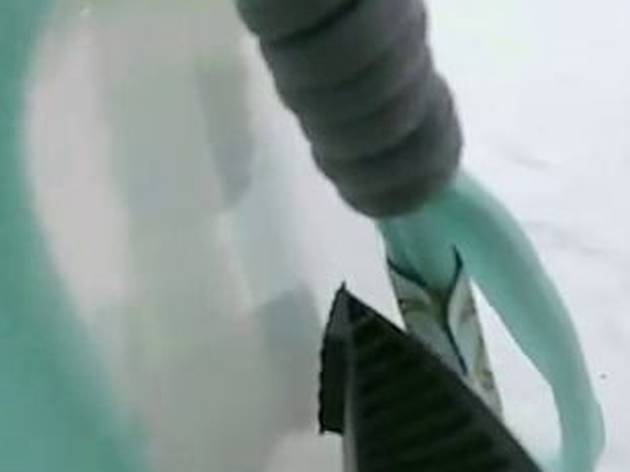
From the lens, point [500, 17] is about 39 cm away.
Weighing point [406, 184] against point [199, 462] for camera distance, the nearer is point [406, 184].
The real-world distance between point [500, 17] and point [199, 462] is approximately 26 cm.
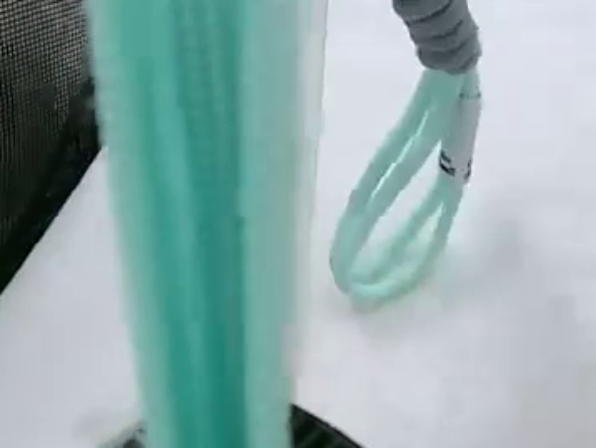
From the lens, point [533, 240] is about 23 cm away.
The real-world distance between point [533, 240] and point [422, 358] is approximately 5 cm.
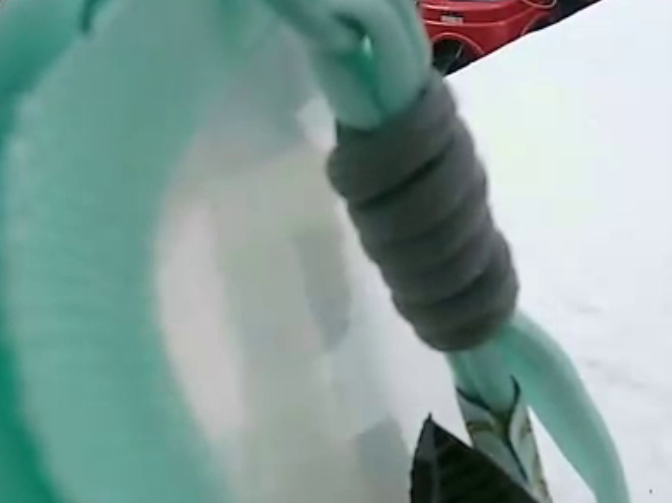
From the lens, point [351, 420] is about 23 cm away.
The real-world distance between point [634, 159] and point [557, 173] is approximately 4 cm.
